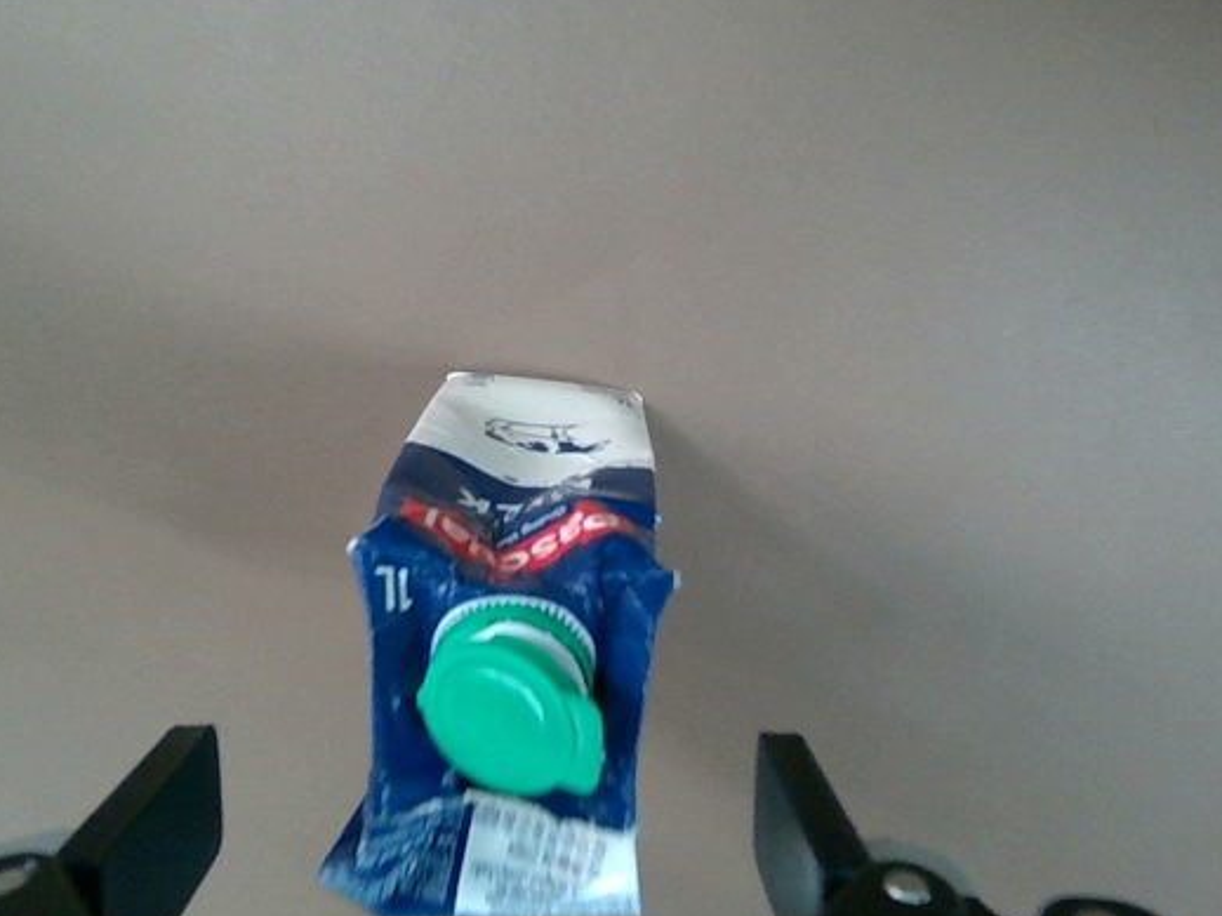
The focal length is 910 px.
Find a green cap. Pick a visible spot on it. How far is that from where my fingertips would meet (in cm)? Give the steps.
Where the fingertips would meet: pixel (496, 754), depth ≈ 16.4 cm
Green cap: pixel (512, 714), depth ≈ 16.5 cm
Ahead = object depth - fingertip depth = 16.5 - 16.4 = 0.1 cm
Right of the fingertips ≈ 0.3 cm
Down from the fingertips ≈ -0.7 cm
Distance = sqrt(ahead^2 + right^2 + down^2) = sqrt(0.1^2 + 0.3^2 + (-0.7)^2) = 0.8 cm
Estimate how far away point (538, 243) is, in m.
0.343
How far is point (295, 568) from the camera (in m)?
0.373
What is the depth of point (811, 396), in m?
0.352
